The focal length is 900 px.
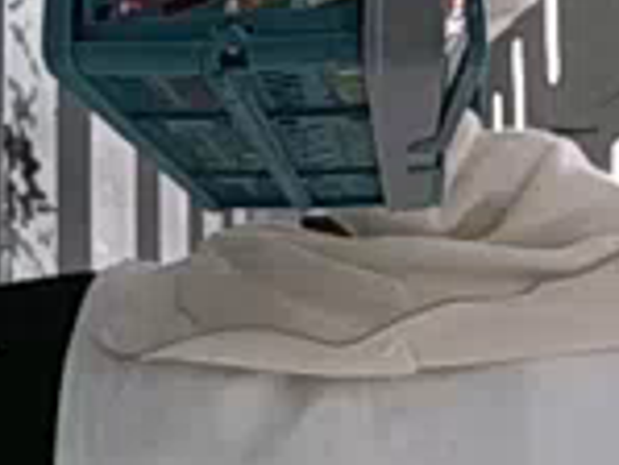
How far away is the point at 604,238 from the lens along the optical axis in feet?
2.475

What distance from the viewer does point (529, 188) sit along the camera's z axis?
2.579 ft

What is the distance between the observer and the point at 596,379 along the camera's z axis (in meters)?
0.720

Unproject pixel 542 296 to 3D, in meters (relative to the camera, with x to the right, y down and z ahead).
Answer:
(0.182, 0.052, 0.715)

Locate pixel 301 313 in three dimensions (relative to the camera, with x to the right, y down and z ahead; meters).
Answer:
(-0.007, 0.067, 0.729)

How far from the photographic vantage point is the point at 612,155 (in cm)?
654.8

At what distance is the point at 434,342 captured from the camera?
2.300 ft

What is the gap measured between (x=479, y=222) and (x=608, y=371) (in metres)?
0.166

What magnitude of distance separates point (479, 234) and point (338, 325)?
0.520ft

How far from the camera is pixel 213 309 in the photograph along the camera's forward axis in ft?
2.443

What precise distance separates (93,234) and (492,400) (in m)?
2.670

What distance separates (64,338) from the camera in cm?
76.5

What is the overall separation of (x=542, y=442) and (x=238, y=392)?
0.790 ft

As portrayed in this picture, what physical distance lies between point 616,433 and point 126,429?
1.284ft

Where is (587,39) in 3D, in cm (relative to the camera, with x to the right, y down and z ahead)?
(217.7, -150.5, 728.6)

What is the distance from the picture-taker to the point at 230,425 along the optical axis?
70.3cm

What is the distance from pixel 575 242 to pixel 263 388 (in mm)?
287

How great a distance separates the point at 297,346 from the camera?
27.58 inches
